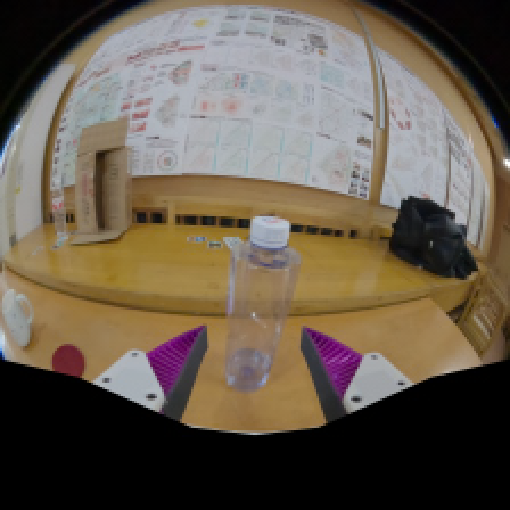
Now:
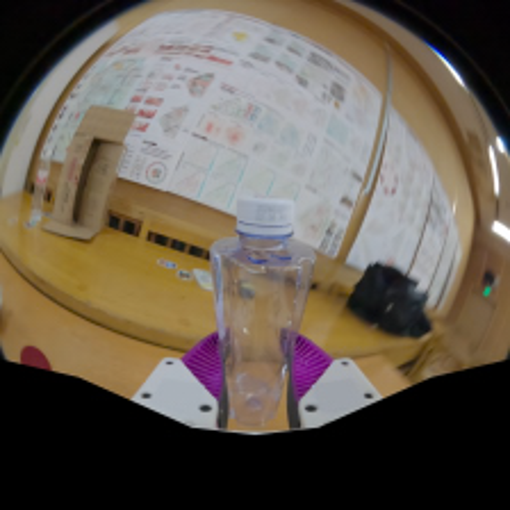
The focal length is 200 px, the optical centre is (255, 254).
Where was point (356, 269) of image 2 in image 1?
[392, 209]
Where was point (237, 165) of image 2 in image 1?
[243, 130]
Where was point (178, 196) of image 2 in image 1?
[195, 175]
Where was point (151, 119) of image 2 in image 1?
[147, 117]
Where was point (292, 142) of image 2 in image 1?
[290, 96]
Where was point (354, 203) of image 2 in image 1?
[372, 142]
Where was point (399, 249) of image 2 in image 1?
[431, 183]
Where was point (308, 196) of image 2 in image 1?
[324, 143]
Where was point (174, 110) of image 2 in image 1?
[165, 102]
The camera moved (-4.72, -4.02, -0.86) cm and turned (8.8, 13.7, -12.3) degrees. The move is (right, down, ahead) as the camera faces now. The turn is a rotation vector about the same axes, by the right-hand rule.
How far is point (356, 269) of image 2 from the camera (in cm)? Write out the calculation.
Same point in image 1: (392, 209)
Lens distortion: too large to triangulate
Depth by eye ≈ 104.3 cm
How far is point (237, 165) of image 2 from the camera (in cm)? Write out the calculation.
Same point in image 1: (243, 130)
Lens distortion: too large to triangulate
Depth by eye ≈ 70.3 cm
